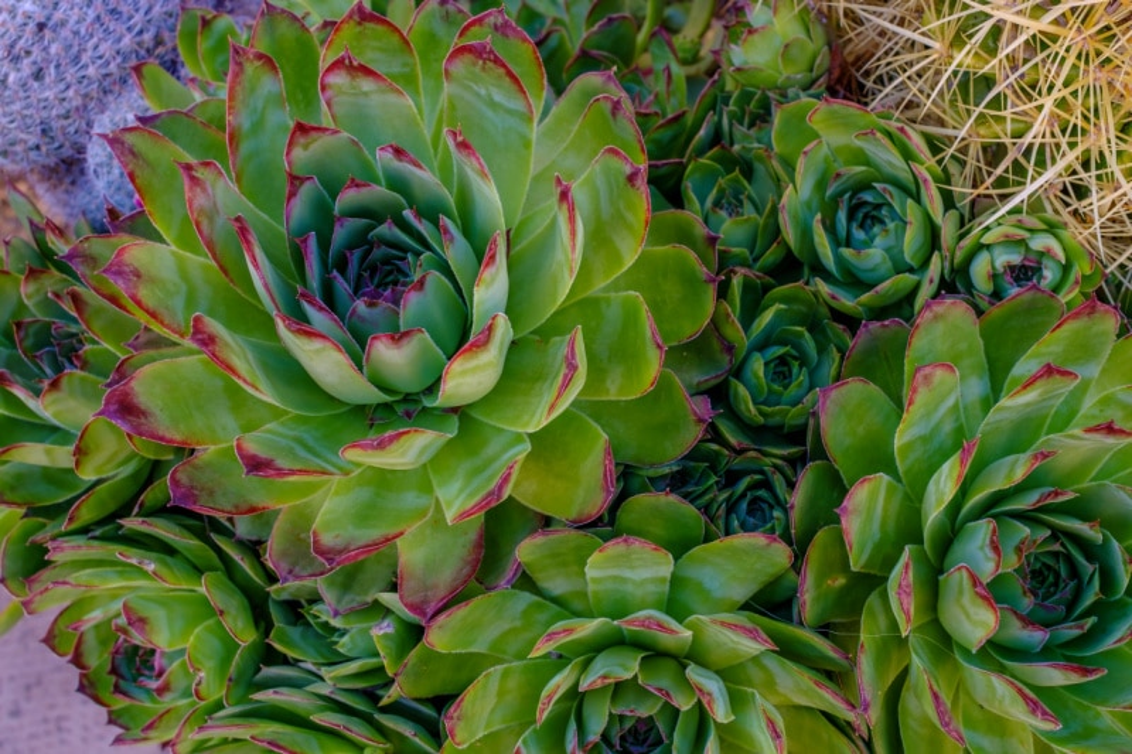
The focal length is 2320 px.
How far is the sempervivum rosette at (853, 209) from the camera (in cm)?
53.7
